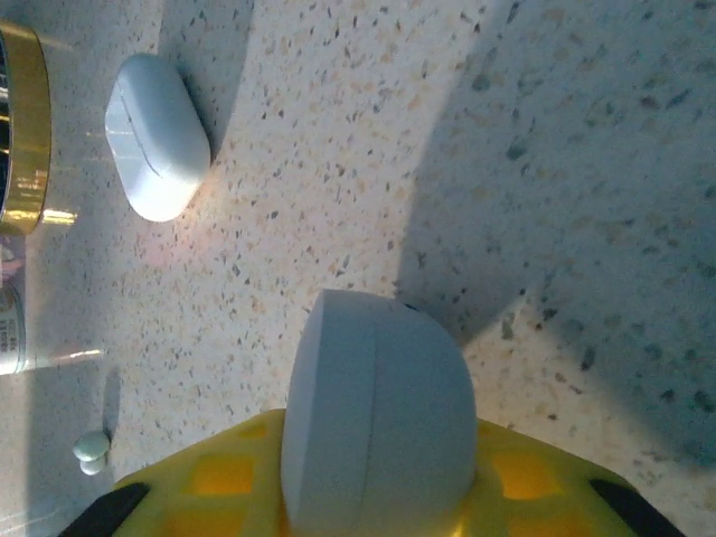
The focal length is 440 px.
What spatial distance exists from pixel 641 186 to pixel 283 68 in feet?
0.344

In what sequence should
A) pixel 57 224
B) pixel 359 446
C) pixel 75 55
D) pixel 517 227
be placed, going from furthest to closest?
1. pixel 57 224
2. pixel 75 55
3. pixel 517 227
4. pixel 359 446

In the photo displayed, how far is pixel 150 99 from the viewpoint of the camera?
0.152 m

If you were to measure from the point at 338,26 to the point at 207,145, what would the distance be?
0.064 meters

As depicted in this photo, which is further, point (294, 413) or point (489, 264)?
point (489, 264)

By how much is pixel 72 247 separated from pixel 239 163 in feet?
0.591

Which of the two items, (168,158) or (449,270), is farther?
(168,158)

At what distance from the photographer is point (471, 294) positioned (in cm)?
9.7

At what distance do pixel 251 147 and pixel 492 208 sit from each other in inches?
3.48

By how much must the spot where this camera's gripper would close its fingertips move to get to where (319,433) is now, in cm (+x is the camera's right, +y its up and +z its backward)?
(-0.7, 1.3, 3.3)

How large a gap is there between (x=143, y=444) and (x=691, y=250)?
0.230 m

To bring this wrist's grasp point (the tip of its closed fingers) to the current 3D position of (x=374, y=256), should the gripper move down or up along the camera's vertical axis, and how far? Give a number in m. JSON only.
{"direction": "up", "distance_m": 0.039}

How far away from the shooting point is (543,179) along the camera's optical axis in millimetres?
86

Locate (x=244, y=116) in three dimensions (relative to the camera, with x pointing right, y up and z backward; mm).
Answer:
(-39, 53, -148)

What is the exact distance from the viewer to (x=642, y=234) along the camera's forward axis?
76 millimetres

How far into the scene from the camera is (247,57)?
0.146 m

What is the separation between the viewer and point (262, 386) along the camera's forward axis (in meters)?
0.148

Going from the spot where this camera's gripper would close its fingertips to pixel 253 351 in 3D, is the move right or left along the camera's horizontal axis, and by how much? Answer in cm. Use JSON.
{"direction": "left", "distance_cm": 3.8}

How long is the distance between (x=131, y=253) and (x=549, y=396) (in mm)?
196

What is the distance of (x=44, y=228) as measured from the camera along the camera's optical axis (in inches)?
11.94

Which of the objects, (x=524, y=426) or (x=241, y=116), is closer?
(x=524, y=426)

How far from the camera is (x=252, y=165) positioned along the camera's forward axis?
0.146m

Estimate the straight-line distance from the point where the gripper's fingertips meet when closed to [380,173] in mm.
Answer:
63

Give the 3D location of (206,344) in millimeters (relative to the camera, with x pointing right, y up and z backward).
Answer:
(-60, -28, -170)

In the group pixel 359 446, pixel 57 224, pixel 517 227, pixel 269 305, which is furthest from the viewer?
pixel 57 224

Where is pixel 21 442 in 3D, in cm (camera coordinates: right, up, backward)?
(-29.0, -14.6, -37.2)

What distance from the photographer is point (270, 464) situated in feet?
0.225
